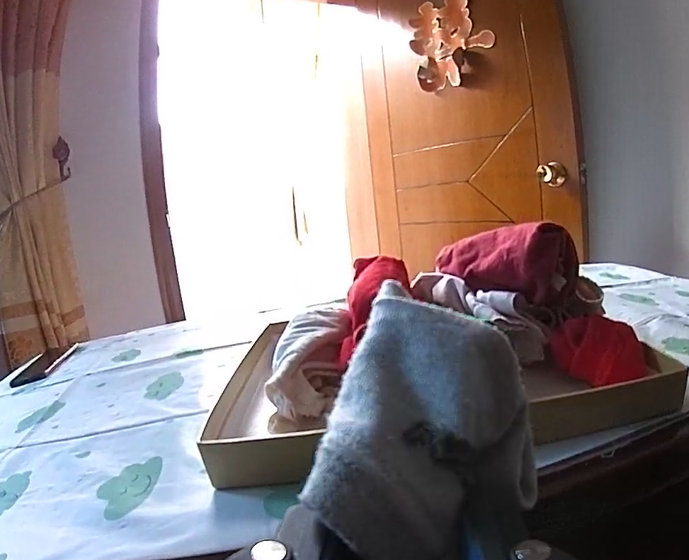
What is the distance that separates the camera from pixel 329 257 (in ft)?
8.72

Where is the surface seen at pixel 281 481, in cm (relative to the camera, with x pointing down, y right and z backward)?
(10.3, -3.5, -21.1)

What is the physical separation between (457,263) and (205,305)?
222.3cm

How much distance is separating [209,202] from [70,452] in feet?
7.49

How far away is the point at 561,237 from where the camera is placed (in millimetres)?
290

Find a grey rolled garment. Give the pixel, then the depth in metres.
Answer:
(420,443), 0.087 metres

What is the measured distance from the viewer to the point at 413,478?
8.2cm

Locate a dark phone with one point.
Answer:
(41, 364)

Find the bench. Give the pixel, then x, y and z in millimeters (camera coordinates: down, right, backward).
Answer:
[38,440], at (121, -276, -299)

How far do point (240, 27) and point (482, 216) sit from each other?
6.839ft

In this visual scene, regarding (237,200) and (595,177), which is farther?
(237,200)

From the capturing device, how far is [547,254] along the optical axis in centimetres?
28.3

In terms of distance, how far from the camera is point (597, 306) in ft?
1.03

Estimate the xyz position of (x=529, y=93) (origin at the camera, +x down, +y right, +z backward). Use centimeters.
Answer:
(-49.7, 44.3, -98.1)

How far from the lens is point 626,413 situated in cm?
20.9

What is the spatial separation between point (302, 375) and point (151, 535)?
136 mm

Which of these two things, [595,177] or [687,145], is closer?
[687,145]

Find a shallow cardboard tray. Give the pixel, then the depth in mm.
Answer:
[612, 408], 207 mm

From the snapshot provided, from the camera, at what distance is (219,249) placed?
8.078 ft

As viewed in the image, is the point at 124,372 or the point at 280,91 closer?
the point at 124,372

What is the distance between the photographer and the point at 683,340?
12.93 inches
